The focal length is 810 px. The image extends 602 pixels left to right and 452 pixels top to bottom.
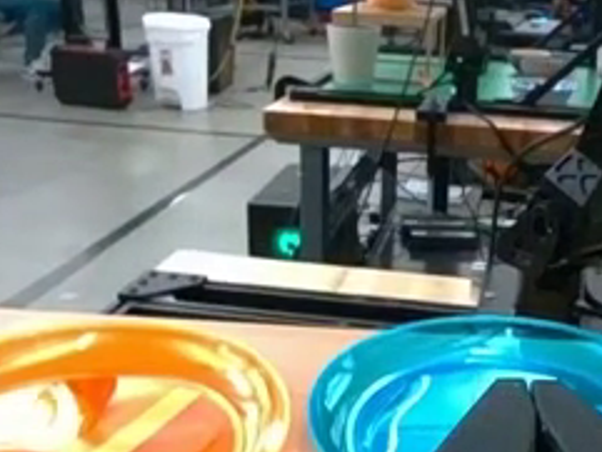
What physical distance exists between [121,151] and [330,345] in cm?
450.2

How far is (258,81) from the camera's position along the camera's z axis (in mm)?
6101

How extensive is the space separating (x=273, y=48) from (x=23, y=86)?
67.74 inches

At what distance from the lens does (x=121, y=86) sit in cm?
560.2

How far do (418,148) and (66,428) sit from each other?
138.5 centimetres

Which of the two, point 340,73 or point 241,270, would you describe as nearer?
point 241,270

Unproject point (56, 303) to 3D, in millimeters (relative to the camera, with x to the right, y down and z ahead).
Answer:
(-792, 263, 2877)

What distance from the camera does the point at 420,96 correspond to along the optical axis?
1762 mm

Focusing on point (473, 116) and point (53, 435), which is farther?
point (473, 116)

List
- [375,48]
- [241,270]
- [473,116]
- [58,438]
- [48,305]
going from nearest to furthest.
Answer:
[58,438] → [241,270] → [473,116] → [375,48] → [48,305]

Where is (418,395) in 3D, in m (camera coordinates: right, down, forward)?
(0.050, 0.073, 0.342)

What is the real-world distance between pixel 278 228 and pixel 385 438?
1.931m

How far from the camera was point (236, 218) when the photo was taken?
367.9 cm

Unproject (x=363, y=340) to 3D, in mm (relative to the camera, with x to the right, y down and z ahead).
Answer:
(28, 51, 360)

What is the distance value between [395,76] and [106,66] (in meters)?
3.954

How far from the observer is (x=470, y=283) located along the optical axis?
0.833m

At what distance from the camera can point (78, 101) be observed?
5747 mm

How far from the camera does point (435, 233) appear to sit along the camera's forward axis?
2.801m

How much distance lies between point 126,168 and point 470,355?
4204 mm

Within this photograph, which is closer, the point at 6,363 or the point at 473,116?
the point at 6,363

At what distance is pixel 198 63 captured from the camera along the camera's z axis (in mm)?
5529

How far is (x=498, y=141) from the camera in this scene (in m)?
1.590

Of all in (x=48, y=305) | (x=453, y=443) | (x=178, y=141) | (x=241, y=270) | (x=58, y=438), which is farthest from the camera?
(x=178, y=141)
